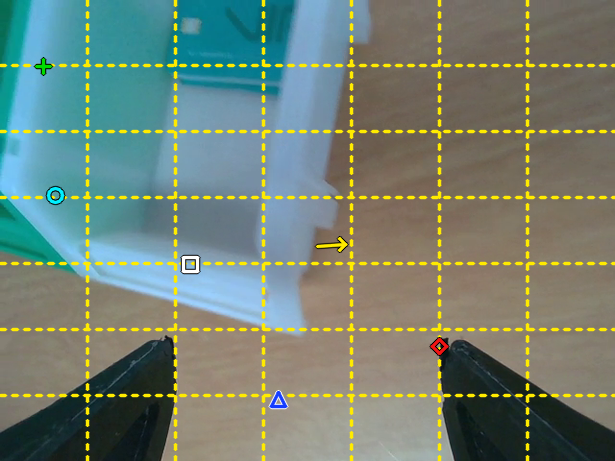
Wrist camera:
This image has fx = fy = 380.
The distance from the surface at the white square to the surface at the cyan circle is 64 mm.
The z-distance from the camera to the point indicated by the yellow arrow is 189 mm.
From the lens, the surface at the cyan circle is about 160 mm away.
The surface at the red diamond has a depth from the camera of 175 mm.
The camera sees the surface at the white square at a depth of 161 mm.
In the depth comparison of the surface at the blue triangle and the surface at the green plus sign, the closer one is the surface at the green plus sign.
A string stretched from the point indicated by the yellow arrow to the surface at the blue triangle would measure 87 mm.
